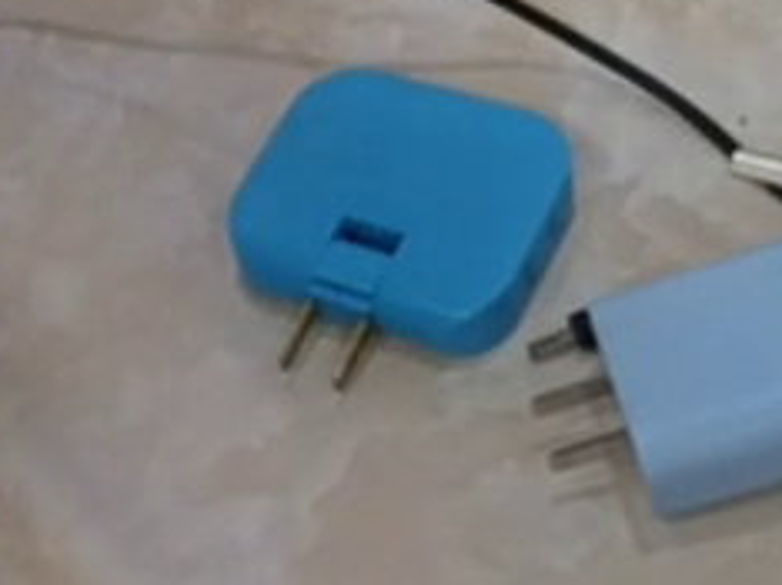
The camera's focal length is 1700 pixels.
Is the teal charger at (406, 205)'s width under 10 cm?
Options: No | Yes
Yes
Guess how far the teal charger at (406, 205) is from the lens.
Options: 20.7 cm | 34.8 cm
34.8 cm
